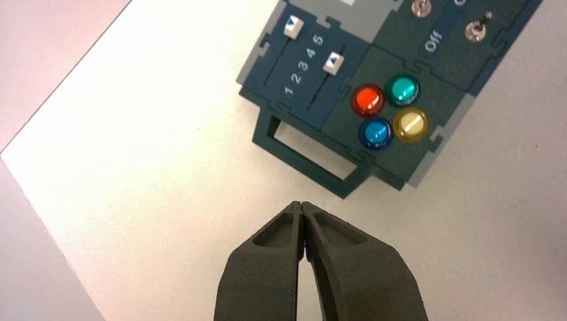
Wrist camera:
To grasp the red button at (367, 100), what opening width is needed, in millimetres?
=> 31
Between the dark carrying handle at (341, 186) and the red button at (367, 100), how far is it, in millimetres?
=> 89
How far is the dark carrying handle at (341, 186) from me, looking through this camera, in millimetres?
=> 297
